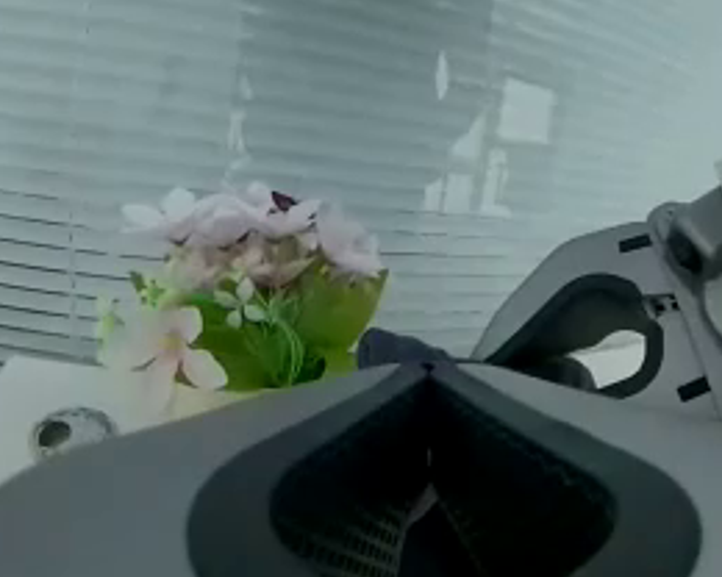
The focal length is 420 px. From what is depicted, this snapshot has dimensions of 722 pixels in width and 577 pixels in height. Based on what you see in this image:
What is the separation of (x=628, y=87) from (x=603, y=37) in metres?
0.071

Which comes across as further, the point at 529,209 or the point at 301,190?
the point at 529,209

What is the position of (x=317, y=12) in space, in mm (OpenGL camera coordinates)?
(-43, 227, -301)

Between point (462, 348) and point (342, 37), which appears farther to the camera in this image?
point (462, 348)

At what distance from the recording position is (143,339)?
0.733 ft

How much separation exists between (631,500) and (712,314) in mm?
121

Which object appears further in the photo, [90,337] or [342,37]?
[90,337]

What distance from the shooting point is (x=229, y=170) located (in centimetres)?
34.9

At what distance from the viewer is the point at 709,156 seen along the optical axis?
452 mm

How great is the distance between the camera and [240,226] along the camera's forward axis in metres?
0.267

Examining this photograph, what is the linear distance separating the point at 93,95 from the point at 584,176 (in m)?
0.498

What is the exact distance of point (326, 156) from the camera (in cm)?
35.9

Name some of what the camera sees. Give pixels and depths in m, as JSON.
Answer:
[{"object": "flowers", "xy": [242, 281], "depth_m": 0.248}]

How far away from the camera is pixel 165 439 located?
84 millimetres

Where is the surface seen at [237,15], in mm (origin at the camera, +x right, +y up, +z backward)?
(-110, 216, -292)

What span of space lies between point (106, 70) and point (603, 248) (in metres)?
0.380

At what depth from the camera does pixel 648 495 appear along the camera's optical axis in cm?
5.3

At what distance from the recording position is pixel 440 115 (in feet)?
1.183
